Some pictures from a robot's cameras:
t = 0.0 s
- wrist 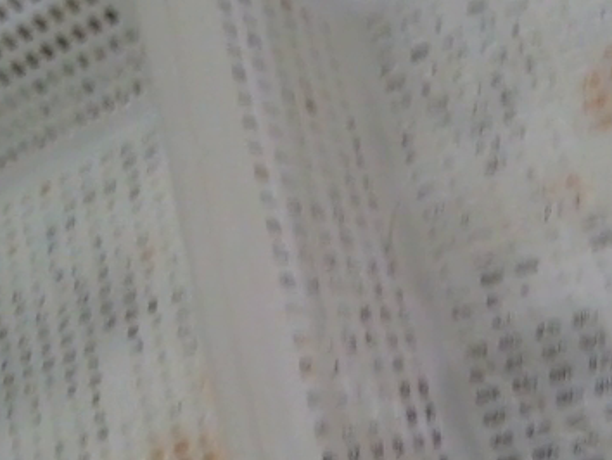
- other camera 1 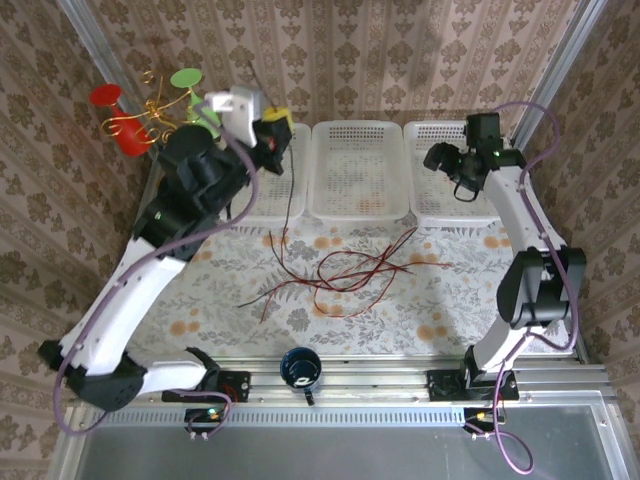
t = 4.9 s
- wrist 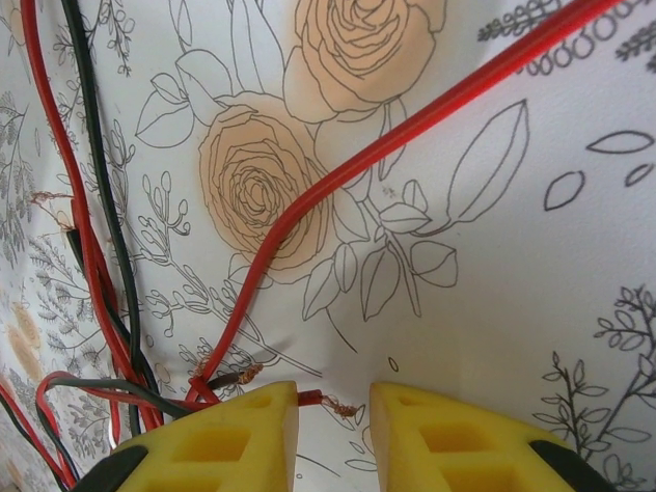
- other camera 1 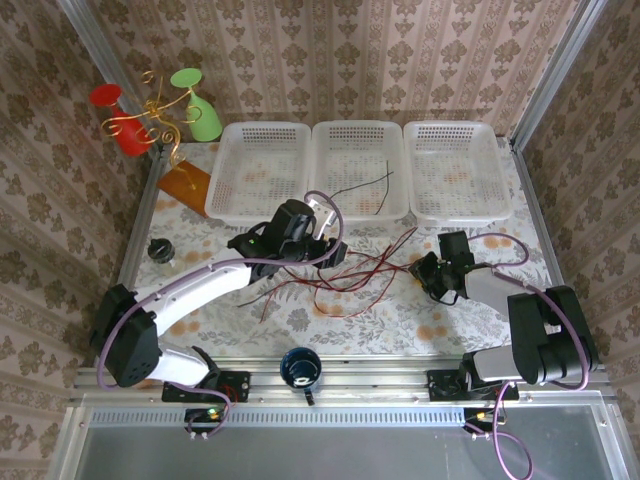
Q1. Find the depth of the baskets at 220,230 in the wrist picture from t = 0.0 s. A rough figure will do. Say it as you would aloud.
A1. twenty-three centimetres

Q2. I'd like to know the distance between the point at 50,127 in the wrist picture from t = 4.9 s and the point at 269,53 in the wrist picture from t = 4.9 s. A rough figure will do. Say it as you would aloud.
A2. nine centimetres

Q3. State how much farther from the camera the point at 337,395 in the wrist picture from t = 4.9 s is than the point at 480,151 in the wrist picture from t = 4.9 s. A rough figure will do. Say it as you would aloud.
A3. four centimetres

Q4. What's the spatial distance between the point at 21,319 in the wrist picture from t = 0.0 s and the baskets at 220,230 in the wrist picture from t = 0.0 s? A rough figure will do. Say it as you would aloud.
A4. twenty-three centimetres

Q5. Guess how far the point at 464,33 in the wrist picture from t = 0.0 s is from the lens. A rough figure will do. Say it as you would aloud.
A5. thirty-two centimetres

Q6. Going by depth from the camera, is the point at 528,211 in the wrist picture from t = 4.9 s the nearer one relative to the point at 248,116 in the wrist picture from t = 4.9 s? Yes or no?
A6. yes

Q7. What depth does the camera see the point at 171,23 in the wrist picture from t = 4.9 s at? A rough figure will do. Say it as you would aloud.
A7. nine centimetres

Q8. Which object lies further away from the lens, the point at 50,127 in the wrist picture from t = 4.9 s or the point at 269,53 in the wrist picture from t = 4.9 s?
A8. the point at 50,127 in the wrist picture from t = 4.9 s

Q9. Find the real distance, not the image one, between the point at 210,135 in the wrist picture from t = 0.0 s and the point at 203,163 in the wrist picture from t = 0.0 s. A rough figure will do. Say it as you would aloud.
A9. one centimetre

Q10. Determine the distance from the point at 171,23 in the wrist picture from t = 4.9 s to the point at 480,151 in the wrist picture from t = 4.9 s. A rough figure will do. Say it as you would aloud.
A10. seven centimetres

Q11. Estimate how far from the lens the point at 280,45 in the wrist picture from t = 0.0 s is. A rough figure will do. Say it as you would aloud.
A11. twenty-nine centimetres

